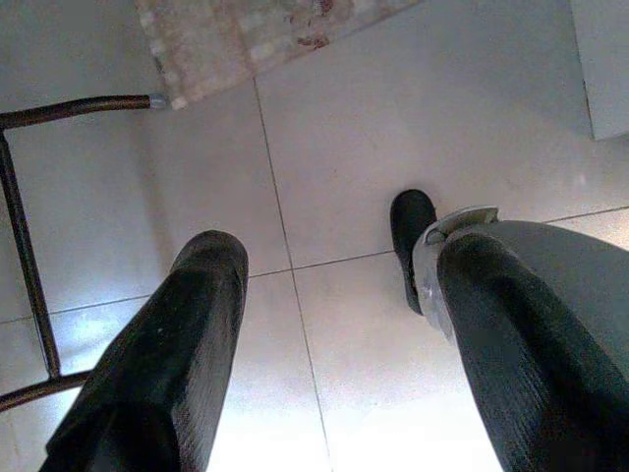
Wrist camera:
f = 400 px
> What's the range from the camera to point (391,202)?
[A] 62.3cm
[B] 30.9cm
[C] 125.7cm
[D] 253.3cm
A
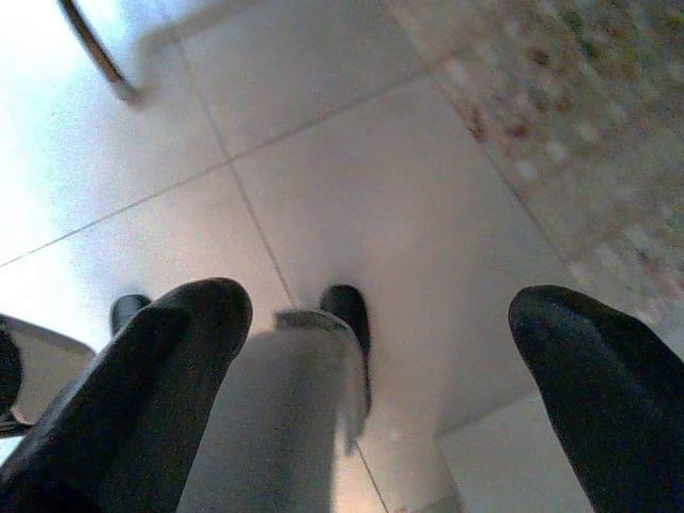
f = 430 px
> What's the range from the camera to point (553,313)?
[A] 4.9cm
[B] 14.3cm
[C] 8.4cm
C
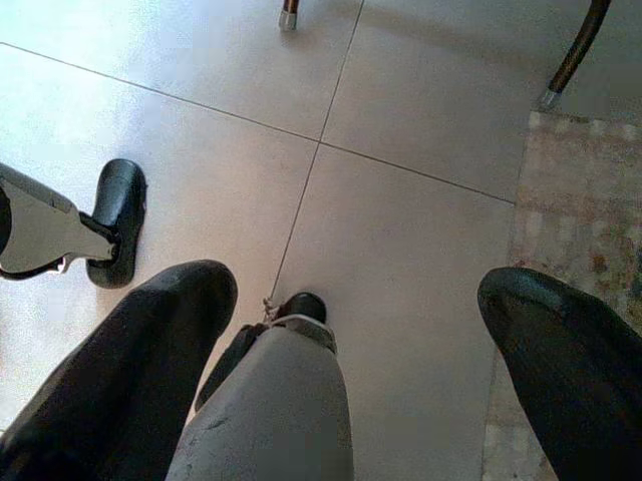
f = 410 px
> What's the range from the camera to point (423,118)?
[A] 61.1cm
[B] 122.1cm
[C] 244.0cm
[D] 30.5cm
A
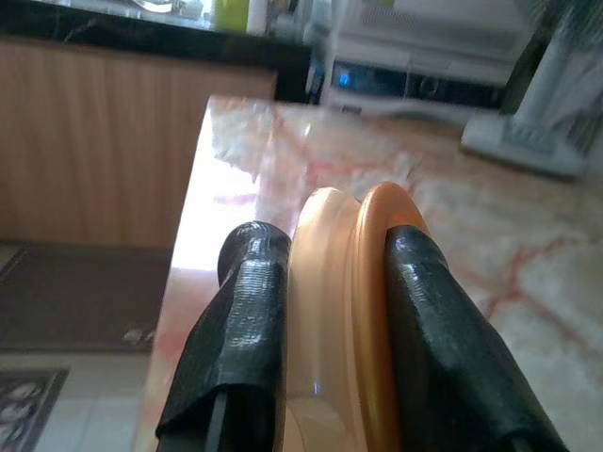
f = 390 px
> What's the range from the camera to point (360,171)?
[A] 36.1cm
[B] 58.3cm
B
